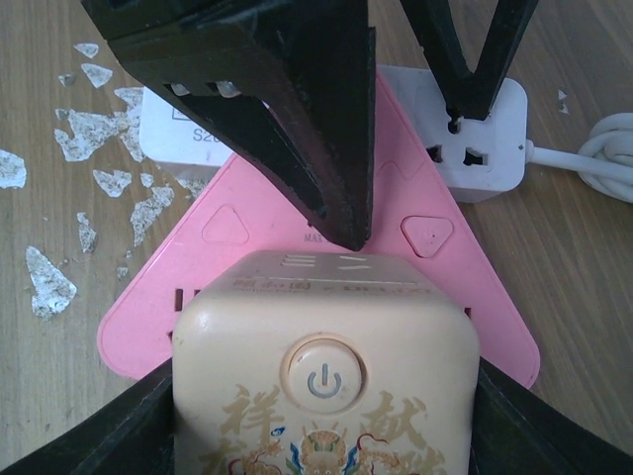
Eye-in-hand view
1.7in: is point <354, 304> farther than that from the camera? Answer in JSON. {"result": true}
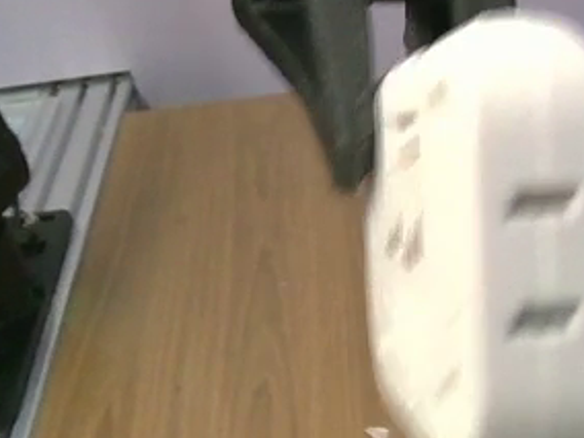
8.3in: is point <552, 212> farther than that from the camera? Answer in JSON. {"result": false}
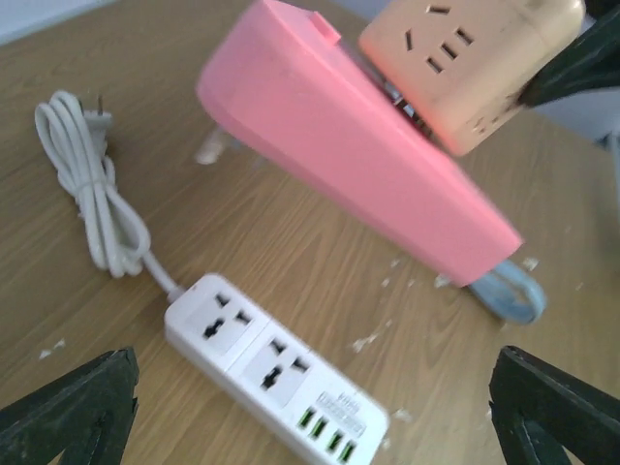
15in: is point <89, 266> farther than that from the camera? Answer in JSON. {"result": false}
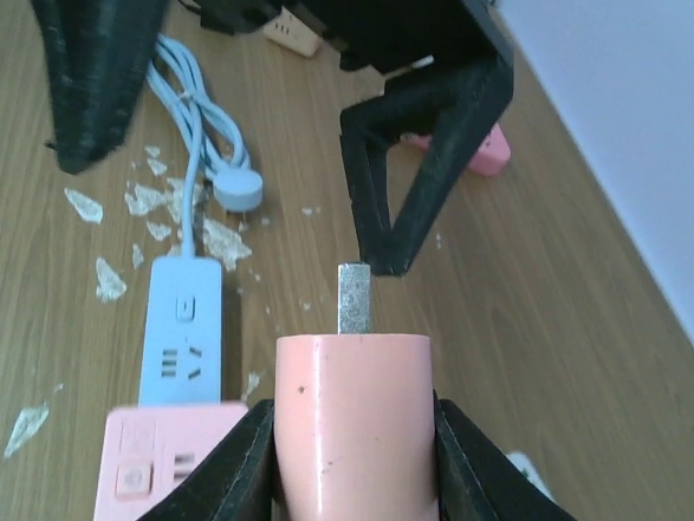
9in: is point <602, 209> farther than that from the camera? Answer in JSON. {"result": true}
